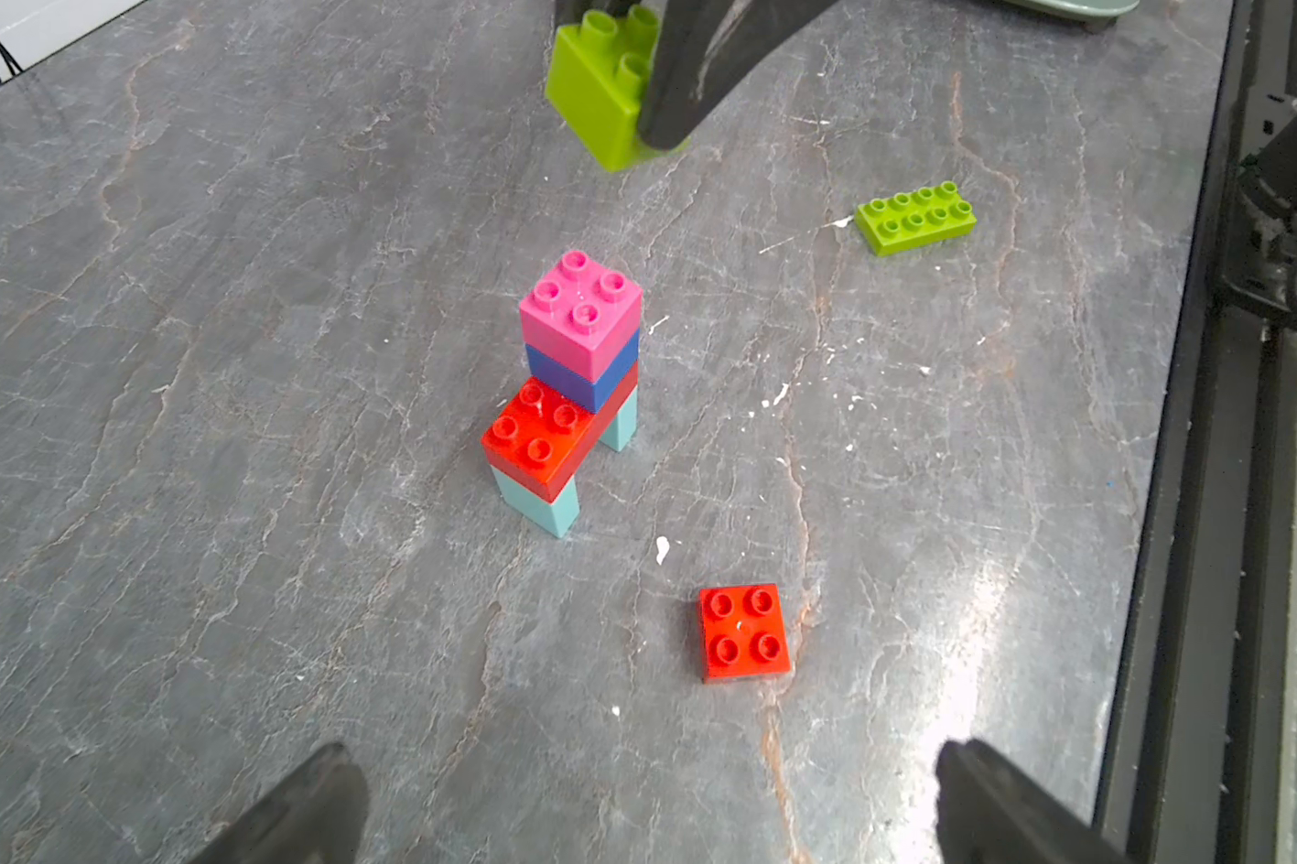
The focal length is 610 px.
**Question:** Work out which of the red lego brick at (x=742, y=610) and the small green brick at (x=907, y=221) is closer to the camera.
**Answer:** The red lego brick.

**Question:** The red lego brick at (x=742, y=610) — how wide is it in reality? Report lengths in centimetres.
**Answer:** 3.1 centimetres.

